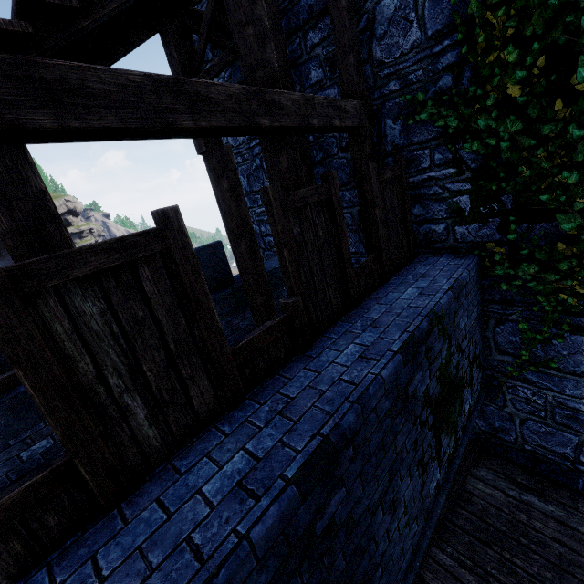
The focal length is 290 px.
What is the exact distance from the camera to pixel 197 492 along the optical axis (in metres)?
1.86

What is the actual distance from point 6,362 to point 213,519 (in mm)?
4085

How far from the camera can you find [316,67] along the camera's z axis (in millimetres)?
5422

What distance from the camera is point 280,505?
1.69 m

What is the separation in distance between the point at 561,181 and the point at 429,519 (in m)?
4.46

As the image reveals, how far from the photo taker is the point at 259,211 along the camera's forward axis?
8.39 meters

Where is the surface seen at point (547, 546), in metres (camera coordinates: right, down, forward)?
(3.69, 3.66, 4.21)

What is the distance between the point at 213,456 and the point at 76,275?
1506 millimetres

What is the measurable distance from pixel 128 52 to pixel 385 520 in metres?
5.90

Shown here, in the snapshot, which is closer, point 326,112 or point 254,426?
point 254,426

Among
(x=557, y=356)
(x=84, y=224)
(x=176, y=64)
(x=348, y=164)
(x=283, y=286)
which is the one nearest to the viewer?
(x=176, y=64)

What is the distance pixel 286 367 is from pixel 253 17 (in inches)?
146

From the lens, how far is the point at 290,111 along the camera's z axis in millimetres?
3336

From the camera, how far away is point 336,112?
4.07 meters

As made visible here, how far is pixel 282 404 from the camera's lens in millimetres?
2430

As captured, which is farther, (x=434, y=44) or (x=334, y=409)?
(x=434, y=44)

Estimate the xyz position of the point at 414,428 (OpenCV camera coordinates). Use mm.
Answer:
(1290, 1434, 3070)

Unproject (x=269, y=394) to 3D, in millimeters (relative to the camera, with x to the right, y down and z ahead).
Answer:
(-199, 912, 2594)

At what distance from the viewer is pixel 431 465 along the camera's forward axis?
139 inches

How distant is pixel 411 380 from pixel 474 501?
3.83 m

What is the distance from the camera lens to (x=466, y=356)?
438cm

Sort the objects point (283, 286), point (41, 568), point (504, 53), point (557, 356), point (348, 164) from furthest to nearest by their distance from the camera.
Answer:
point (283, 286) > point (348, 164) > point (557, 356) > point (504, 53) > point (41, 568)

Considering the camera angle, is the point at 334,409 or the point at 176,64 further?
the point at 176,64
